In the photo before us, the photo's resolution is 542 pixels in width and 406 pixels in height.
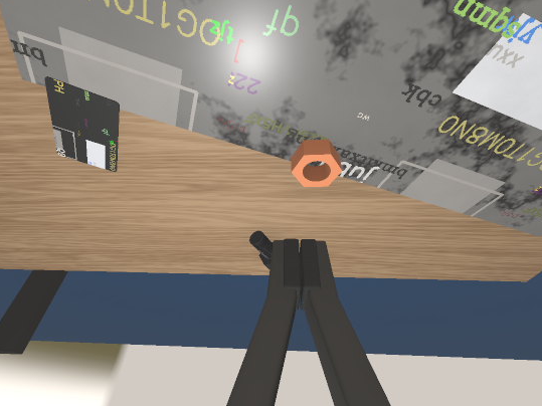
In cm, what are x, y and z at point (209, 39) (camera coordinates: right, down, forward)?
(-4.1, -11.1, 19.4)

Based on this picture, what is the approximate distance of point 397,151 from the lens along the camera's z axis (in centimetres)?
25.8

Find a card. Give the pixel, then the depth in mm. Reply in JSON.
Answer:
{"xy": [83, 125], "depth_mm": 252}

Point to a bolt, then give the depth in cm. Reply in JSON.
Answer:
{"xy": [262, 246], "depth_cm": 34.6}

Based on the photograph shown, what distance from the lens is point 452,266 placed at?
16.07 inches

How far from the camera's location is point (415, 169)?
0.27 meters

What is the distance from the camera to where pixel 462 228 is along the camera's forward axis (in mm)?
340

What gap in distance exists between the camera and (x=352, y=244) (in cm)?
37.7

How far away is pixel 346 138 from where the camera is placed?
9.84 inches

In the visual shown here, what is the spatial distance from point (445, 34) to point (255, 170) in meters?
0.18

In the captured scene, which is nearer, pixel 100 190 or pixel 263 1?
pixel 263 1

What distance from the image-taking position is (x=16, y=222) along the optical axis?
0.38m

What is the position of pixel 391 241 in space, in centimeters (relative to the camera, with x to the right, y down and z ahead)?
(15.4, 4.9, 36.8)

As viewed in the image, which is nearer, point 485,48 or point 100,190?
point 485,48

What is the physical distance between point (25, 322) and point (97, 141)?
6.775ft

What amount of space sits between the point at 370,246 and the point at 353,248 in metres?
0.02

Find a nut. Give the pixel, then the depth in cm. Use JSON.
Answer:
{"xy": [318, 172], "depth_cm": 27.0}

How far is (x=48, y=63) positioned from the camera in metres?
0.21

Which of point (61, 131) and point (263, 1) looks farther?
point (61, 131)

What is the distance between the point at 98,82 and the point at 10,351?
82.87 inches
